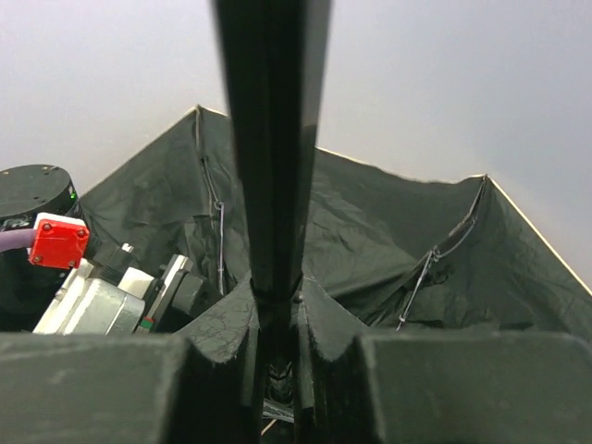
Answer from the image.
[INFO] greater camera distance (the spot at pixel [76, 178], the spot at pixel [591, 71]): the spot at pixel [76, 178]
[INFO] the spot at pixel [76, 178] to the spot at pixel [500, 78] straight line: 63.2 cm
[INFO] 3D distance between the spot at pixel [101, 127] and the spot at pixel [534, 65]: 60.2 cm
